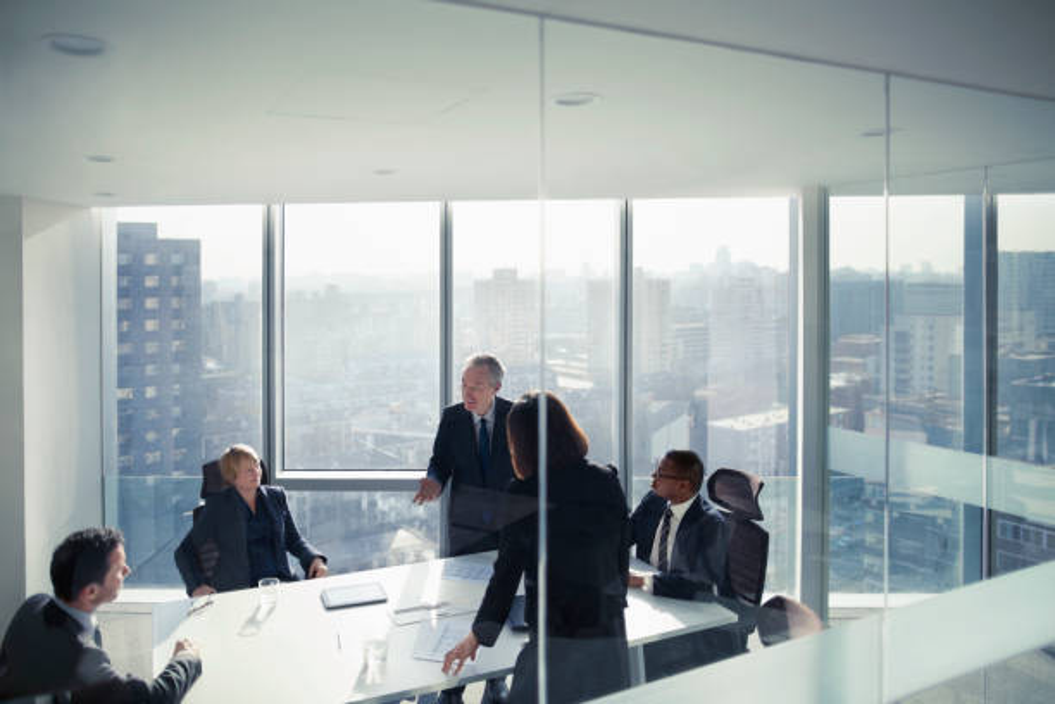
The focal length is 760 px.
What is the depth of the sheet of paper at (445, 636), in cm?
268.6
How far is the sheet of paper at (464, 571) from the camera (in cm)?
324.6
